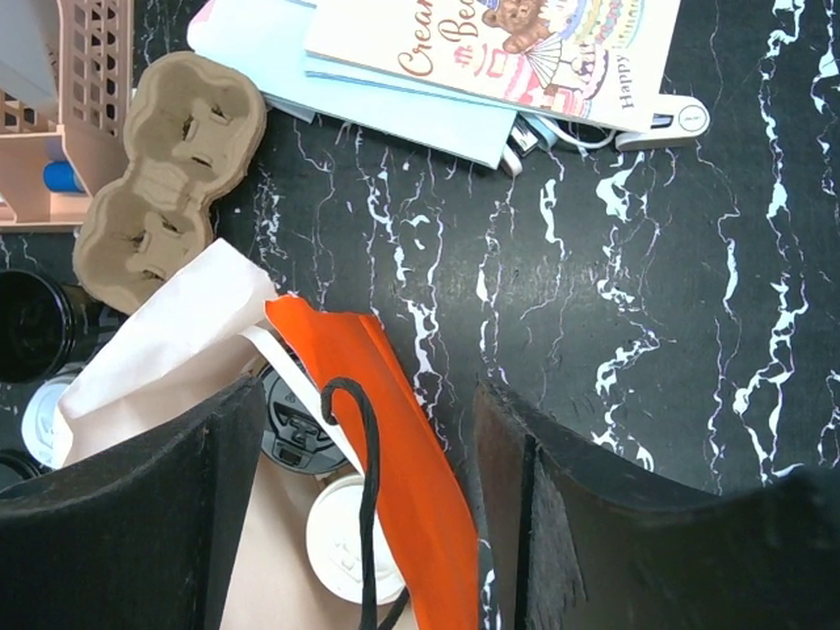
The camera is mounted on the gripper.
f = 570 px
Does the takeout coffee at x=334, y=541 sit on the left-hand side of the gripper in this picture? Write 1 for yes and 0 for no.
1
How much reach is still needed along the approach axis to get level with the takeout coffee at x=334, y=541 (inches)?
approximately 2.1 inches
Is the black-lidded cup at x=297, y=427 still farther away than 2 inches along the line the tool tip is pointing? Write 1 for yes and 0 for no.
1
